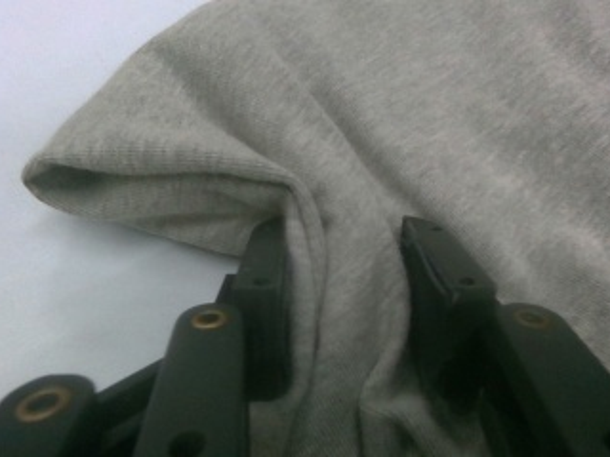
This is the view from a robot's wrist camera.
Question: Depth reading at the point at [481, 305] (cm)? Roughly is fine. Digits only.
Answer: 7

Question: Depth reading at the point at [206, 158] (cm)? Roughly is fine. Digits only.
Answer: 8

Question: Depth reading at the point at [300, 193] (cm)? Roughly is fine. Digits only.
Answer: 8

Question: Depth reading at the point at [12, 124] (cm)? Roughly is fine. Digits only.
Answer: 12

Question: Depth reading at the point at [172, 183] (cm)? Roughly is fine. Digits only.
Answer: 9

